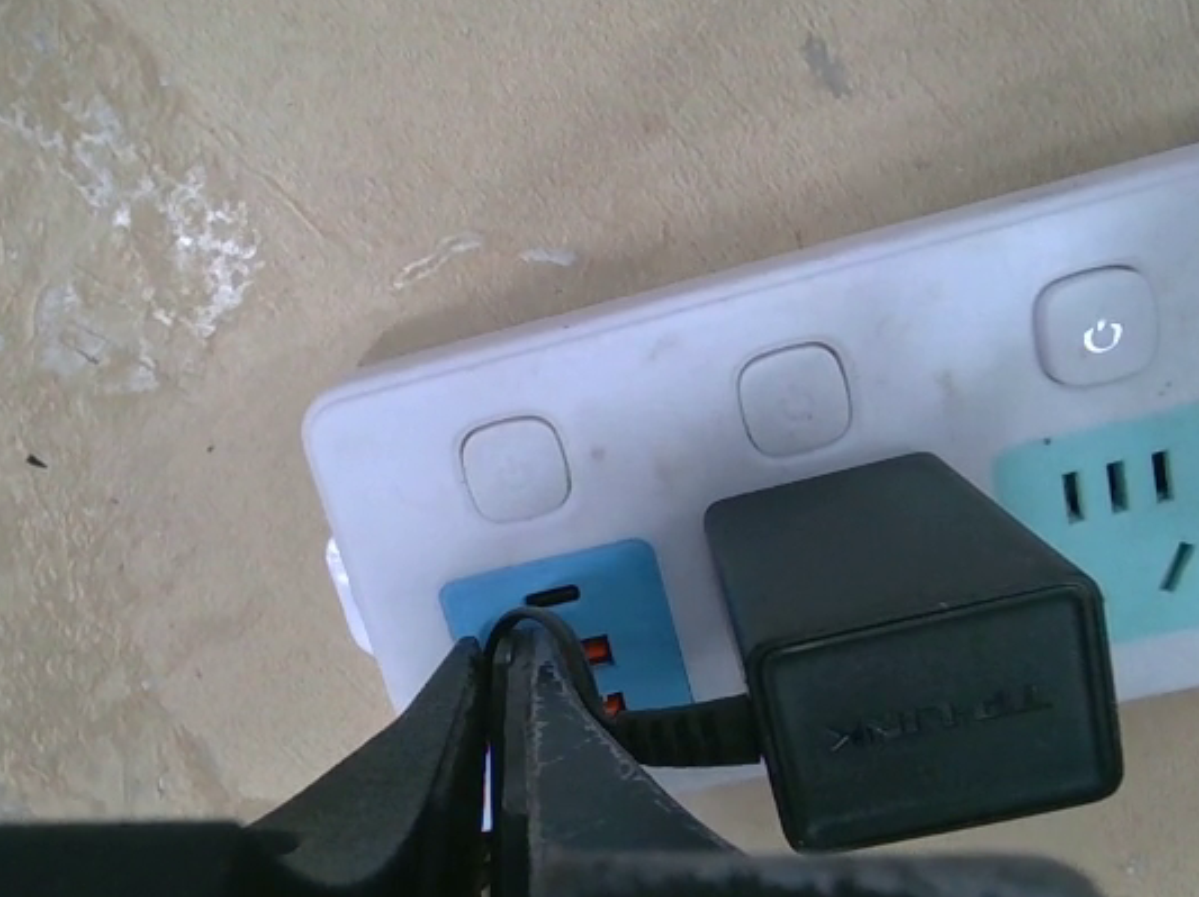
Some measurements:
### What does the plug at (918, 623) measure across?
Something like 3.6 cm.

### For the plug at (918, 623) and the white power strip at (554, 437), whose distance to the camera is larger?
The white power strip is more distant.

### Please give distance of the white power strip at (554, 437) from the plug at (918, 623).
Close to 6.1 cm.

